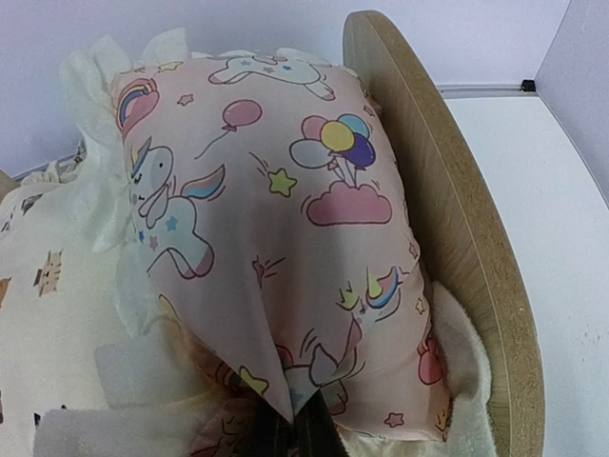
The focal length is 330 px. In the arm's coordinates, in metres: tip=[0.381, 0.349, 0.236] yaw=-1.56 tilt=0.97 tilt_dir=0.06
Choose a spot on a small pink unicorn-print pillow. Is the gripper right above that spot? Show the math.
Small pink unicorn-print pillow: at (285, 219)
Going straight down, the gripper lands at: (295, 395)
Gap right in the picture ≈ 0.001 m
Gap up in the picture ≈ 0.049 m
Picture right, in the arm's axes = (cos(yaw), sin(yaw)) = (cos(-1.56), sin(-1.56)) = (0.011, -1.000)
Picture up, in the arm's axes = (-sin(yaw), cos(yaw)) = (1.000, 0.011)
Move = gap right × picture right + gap up × picture up = 0.001 × (0.011, -1.000) + 0.049 × (1.000, 0.011) = (0.049, 0.000) m
Target = tip + move = (0.381, 0.349) + (0.049, 0.000) = (0.430, 0.349) m
Distance to move = √(0.049² + 0.000²) = 0.049 m
Lined up (within 0.02 m)? 0.049 ≥ 0.02, so no
